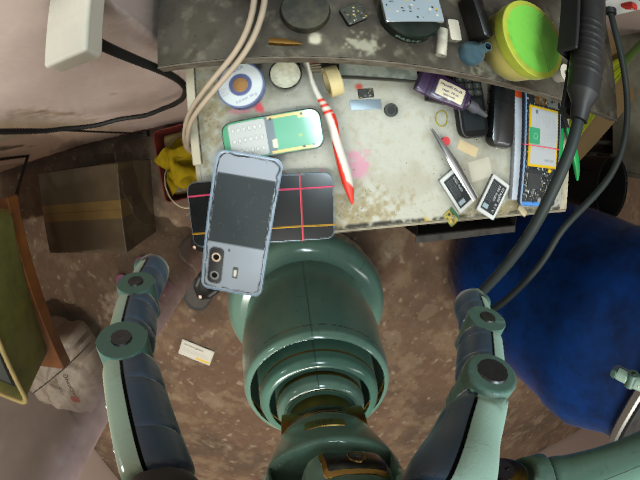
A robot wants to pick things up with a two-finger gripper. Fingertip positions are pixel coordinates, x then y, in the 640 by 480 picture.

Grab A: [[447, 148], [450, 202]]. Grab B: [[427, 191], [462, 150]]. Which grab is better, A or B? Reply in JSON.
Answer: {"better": "B", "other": "too_narrow"}

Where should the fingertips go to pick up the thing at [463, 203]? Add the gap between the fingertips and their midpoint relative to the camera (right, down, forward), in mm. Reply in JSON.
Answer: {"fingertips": [[431, 194], [466, 157]], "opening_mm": 66, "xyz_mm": [157, -78, 359]}

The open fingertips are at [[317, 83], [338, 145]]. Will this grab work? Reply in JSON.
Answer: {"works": false, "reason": "finger_hits_object"}

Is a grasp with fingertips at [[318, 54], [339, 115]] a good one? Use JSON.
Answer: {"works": true}

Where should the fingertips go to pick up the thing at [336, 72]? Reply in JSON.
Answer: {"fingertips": [[315, 89], [346, 79]]}

